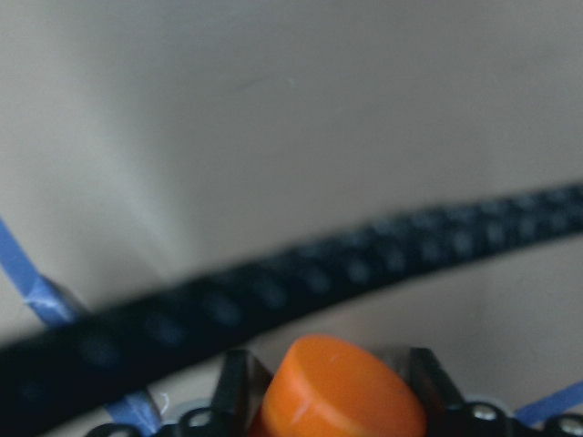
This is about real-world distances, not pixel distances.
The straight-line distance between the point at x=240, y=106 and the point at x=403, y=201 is 6.0 cm.
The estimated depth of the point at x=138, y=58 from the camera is 12.6 cm.
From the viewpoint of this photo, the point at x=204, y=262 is 14.2 cm away.
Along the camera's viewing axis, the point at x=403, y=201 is 13.8 cm out.
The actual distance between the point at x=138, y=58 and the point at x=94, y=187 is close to 4.2 cm.
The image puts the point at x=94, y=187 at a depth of 13.5 cm.
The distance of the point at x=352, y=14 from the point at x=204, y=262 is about 9.0 cm.
